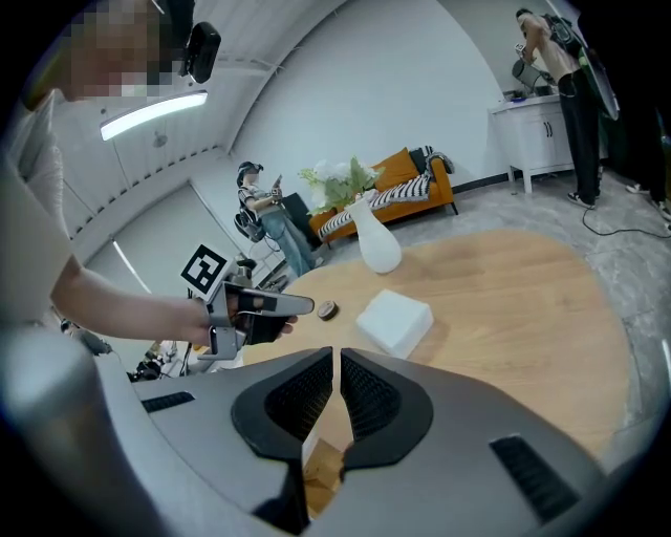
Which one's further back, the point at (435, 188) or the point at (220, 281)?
The point at (435, 188)
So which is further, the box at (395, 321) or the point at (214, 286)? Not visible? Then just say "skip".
The box at (395, 321)
